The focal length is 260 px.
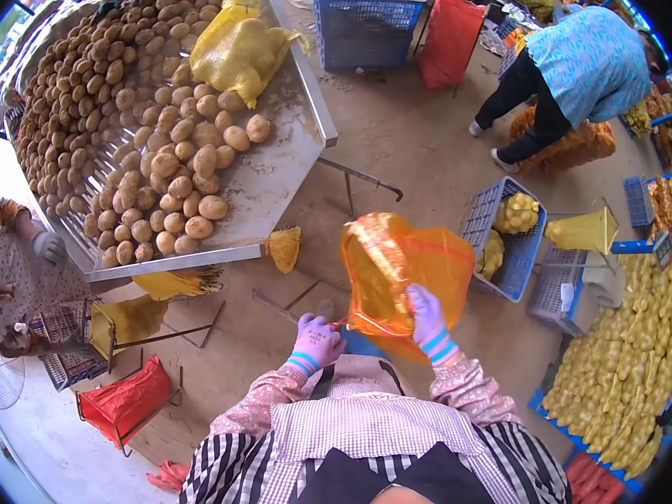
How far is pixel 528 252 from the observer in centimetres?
107.3

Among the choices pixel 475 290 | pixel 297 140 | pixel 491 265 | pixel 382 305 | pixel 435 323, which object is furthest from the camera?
pixel 475 290

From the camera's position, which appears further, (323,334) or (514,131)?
(514,131)

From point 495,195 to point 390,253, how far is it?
0.899 meters

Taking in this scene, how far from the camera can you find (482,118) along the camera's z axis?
1110mm

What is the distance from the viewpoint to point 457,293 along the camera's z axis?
664mm

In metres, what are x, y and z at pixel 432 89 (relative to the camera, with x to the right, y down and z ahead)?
(0.570, -0.934, 1.206)

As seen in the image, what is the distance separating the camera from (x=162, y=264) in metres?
0.460

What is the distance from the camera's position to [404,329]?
0.443 meters

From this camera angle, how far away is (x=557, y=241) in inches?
38.77

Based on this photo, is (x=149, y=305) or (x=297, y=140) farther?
(x=149, y=305)

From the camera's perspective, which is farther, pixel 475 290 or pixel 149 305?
pixel 475 290

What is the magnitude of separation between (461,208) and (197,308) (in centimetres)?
152.4

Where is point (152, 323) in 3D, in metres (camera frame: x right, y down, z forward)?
(-0.771, 0.305, 0.864)

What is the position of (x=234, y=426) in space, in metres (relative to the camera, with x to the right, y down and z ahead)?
(-0.143, 0.253, 0.291)

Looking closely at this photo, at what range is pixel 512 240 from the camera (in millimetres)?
1222

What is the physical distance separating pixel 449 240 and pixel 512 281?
2.449 ft

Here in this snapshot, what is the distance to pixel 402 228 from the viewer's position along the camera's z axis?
594 millimetres

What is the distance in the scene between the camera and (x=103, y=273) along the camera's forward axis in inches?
17.71

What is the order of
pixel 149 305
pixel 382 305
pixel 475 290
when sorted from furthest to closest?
pixel 475 290, pixel 149 305, pixel 382 305

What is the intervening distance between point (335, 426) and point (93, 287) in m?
1.041

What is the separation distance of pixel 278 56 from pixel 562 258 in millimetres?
1731

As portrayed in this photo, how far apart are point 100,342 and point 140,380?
40.7 centimetres
